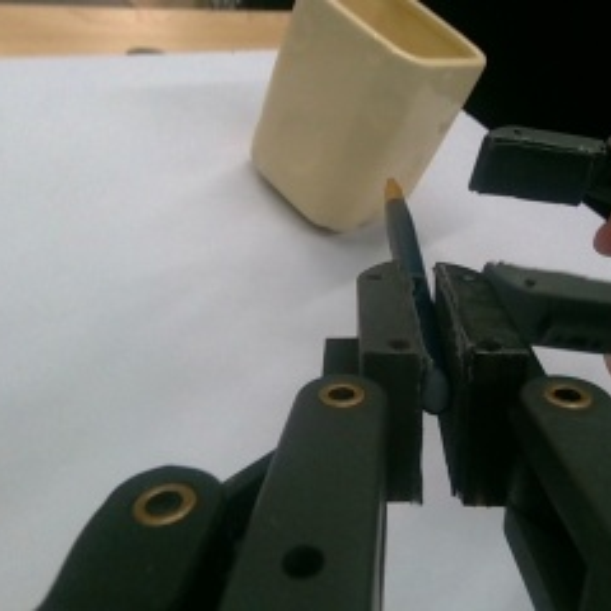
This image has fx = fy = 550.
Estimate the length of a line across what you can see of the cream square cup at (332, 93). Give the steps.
True span ≈ 9.6 cm
Edge pixels: (276, 60), (434, 153)
Span in the image = √((434 − 276)² + (153 − 60)²) = 183 px
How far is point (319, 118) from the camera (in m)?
0.28
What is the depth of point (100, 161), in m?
0.28
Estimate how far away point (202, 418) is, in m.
0.21
